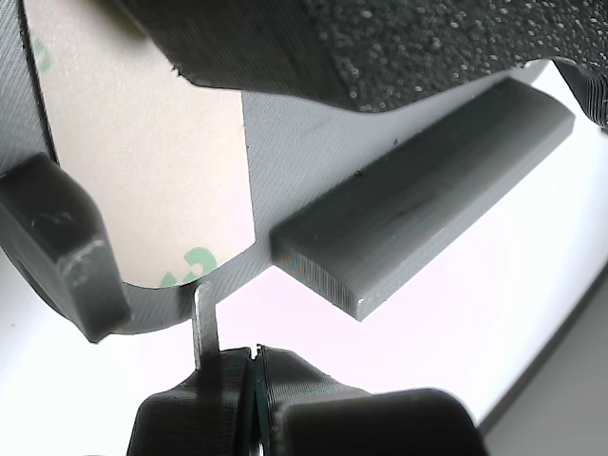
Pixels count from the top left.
Q1. Of pixel (56,337) and pixel (67,299), which is a longer way from the camera? Reply in plain English.
A1. Depth comparison of pixel (56,337) and pixel (67,299): the farther is pixel (56,337).

Q2. pixel (258,189) further from lens than pixel (414,83)
Answer yes or no.
A2. yes

Q3. Let me know the depth of pixel (275,237). Reply in plain English.
A3. The range from the camera to pixel (275,237) is 4.6 inches.

Q4. Which has the larger distance to the camera, pixel (587,101) or pixel (306,24)? Reply in plain English.
A4. In terms of distance to the camera, between pixel (587,101) and pixel (306,24) the larger belongs to pixel (587,101).

